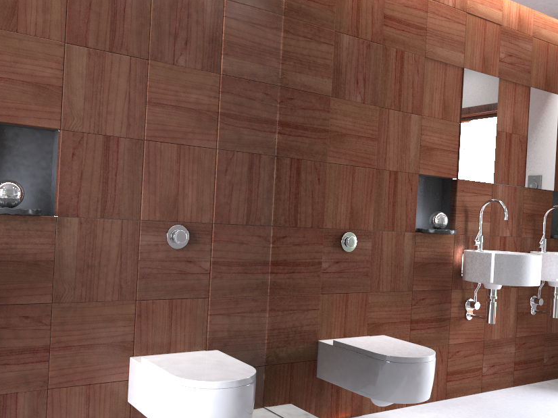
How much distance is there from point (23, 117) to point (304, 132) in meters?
1.08

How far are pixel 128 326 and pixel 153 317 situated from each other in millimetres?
105

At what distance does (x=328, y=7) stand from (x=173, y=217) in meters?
1.06

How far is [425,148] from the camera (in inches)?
77.0

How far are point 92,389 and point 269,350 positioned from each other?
0.77 meters

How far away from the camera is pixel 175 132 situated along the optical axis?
8.09 feet

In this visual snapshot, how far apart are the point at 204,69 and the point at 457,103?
1129 millimetres

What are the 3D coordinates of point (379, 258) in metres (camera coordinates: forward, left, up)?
(2.11, -0.36, -0.17)

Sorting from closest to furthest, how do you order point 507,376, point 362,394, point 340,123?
point 507,376
point 362,394
point 340,123

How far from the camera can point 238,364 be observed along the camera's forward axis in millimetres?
2221

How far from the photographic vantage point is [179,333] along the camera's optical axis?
8.15ft

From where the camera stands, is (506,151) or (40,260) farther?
(40,260)

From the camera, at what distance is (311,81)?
2.52 m

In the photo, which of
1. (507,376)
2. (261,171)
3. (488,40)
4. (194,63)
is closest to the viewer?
(507,376)

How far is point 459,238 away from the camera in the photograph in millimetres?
1817

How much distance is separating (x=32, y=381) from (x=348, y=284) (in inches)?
47.3

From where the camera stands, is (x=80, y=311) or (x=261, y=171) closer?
(x=80, y=311)

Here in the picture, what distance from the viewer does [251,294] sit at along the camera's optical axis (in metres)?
2.66

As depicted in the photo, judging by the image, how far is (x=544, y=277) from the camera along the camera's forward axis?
1570 millimetres

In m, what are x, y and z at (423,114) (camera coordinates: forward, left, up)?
(1.97, -0.48, 0.31)

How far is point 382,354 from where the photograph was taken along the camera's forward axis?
2.07 metres

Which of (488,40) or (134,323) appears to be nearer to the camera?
(488,40)

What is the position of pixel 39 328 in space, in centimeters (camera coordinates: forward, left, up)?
(219, 87, -43)
